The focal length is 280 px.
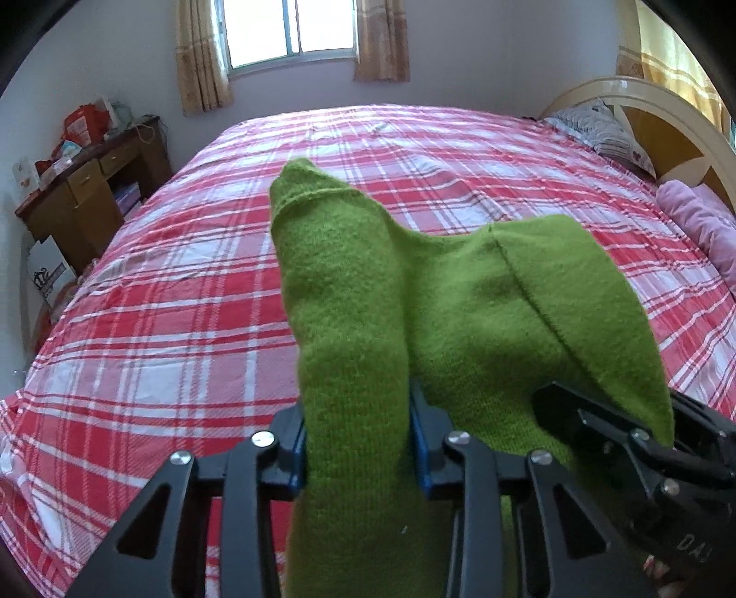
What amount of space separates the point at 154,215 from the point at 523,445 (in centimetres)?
55.7

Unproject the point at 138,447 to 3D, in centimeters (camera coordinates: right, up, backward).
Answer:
(-16.0, -9.7, -13.9)

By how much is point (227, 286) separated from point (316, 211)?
156 mm

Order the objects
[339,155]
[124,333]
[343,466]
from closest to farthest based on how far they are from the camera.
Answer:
[343,466], [124,333], [339,155]

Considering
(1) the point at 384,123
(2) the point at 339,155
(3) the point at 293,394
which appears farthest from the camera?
(1) the point at 384,123

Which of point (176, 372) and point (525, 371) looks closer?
point (525, 371)

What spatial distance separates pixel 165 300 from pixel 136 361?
7.2cm

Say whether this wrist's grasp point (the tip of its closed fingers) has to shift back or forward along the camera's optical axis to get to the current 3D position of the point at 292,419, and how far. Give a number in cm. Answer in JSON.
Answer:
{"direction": "back", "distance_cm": 4.2}

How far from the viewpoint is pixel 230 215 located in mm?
335

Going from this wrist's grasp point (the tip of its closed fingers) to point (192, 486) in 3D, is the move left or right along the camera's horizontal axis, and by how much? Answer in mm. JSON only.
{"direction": "left", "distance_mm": 44}

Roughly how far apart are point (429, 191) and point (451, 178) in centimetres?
4.9

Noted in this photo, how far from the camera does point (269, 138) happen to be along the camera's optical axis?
0.66m

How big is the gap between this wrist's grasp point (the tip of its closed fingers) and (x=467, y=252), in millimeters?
97

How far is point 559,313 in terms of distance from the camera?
0.338ft

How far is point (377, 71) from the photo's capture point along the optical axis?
139.2 cm

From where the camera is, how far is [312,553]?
6.4 centimetres

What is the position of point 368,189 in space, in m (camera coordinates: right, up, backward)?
(0.013, 0.175, -0.371)

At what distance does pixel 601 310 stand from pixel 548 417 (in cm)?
5.5

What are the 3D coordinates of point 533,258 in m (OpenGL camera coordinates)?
(0.091, 0.029, -0.124)

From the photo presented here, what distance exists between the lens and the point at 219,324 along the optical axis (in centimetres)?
21.6

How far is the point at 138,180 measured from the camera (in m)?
1.38

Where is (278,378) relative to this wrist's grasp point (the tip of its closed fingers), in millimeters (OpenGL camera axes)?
(-55, -10, -54)

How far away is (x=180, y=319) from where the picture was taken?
0.715 feet

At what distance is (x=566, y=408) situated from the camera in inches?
3.16

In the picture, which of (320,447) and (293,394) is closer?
(320,447)

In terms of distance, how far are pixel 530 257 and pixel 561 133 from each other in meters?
1.47
